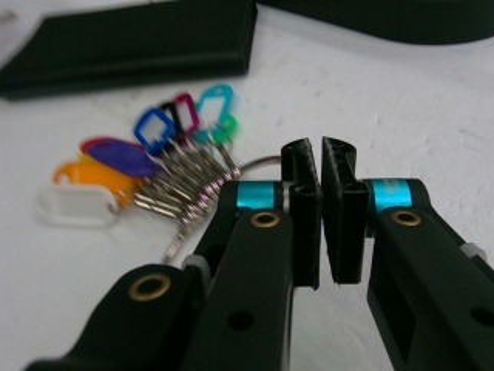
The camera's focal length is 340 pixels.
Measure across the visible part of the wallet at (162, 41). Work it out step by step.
True span ≈ 18.4 cm
Edges: (11, 58), (252, 32)
Apparent span = √((252 - 11)² + (58 - 32)²) = 242 px
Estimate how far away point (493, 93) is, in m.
0.187
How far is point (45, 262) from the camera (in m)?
0.161
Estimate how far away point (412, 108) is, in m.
0.188
